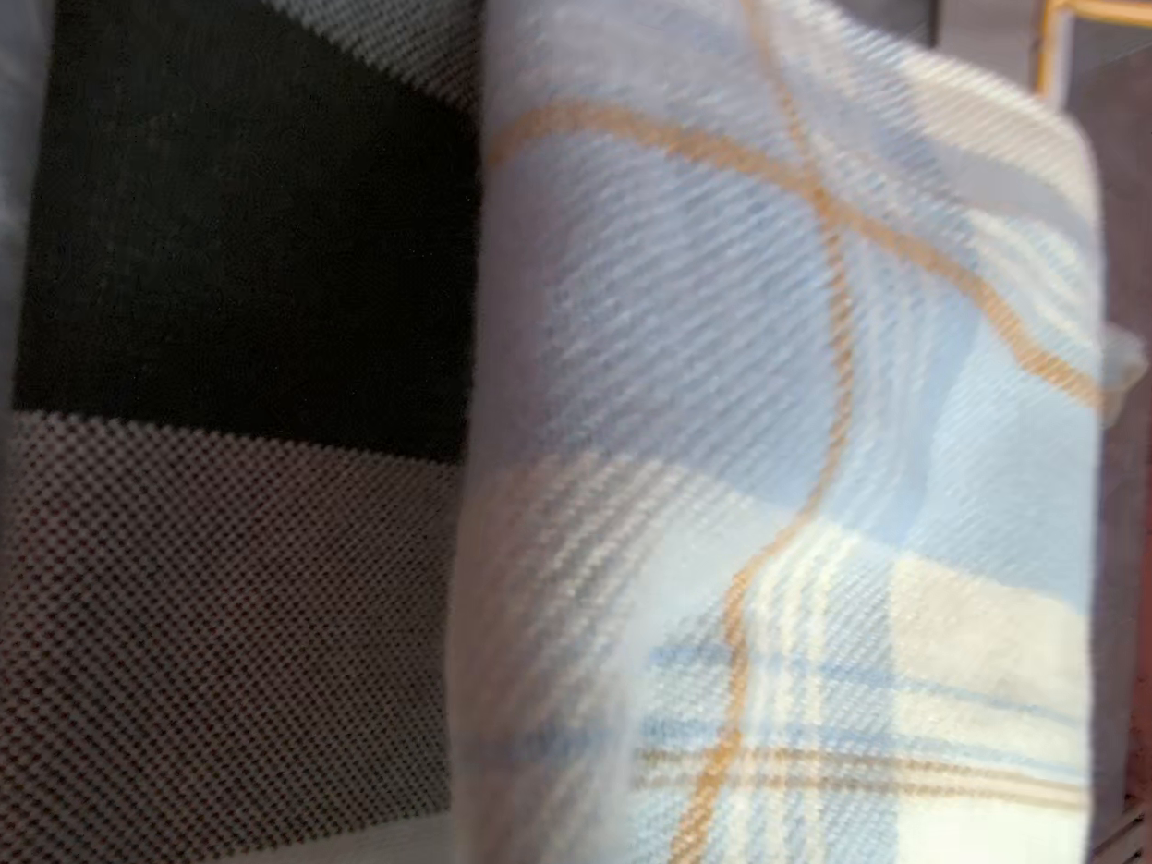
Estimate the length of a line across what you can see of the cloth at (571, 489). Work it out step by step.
Actual span: about 23.1 cm
Edge pixels: (9, 489), (1093, 489)
Span in the image = 1093 - 9 = 1084 px
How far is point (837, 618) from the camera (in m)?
0.123
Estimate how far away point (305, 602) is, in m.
0.122
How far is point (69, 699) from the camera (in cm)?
10.0
